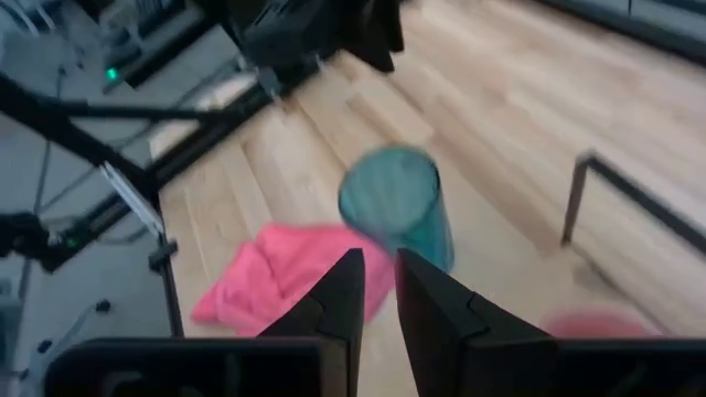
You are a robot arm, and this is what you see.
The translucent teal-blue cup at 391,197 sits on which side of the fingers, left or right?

Right, no doubt.

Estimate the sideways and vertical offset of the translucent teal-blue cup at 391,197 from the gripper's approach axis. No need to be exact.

Move 2 centimeters to the right and 5 centimeters down.

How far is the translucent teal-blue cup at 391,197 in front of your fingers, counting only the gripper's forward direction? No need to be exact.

Estimated 20 centimeters.

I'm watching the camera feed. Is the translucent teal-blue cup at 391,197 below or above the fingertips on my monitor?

The translucent teal-blue cup at 391,197 appears above the fingertips in the shot.

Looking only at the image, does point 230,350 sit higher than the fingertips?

No.

